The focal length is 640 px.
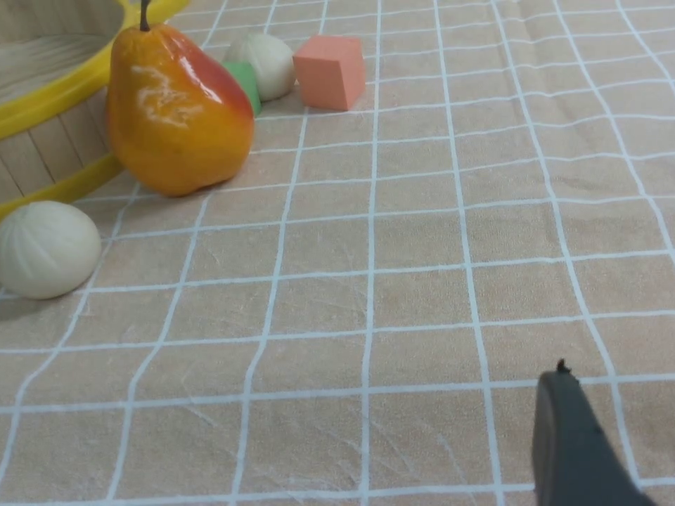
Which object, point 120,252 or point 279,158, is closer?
point 120,252

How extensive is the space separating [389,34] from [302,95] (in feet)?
0.36

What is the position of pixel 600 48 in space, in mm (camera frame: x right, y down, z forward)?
(179, -139, 428)

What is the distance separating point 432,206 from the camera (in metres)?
0.32

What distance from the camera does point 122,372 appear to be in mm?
285

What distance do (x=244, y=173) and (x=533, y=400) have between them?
0.737 feet

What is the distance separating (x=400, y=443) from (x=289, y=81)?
297 millimetres

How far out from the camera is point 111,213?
1.246 ft

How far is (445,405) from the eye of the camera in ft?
0.79

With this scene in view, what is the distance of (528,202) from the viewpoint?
312 mm

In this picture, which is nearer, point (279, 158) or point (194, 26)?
point (279, 158)

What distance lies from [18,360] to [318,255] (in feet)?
0.47

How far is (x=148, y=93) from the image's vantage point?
340 mm

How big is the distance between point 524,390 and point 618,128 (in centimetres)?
19.1

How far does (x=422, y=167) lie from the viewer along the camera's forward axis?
0.35 metres

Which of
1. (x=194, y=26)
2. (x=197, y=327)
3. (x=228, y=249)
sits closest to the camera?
(x=197, y=327)

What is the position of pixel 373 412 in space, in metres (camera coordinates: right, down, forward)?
(0.014, 0.061, 0.244)

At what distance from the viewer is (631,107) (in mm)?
370

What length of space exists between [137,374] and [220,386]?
0.04 m

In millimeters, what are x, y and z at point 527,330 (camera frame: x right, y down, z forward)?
(79, 32, 259)

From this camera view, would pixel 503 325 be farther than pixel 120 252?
No

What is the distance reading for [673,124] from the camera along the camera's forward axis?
13.88 inches

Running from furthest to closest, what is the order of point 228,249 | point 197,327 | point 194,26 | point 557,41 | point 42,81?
point 194,26 > point 42,81 > point 557,41 > point 228,249 > point 197,327
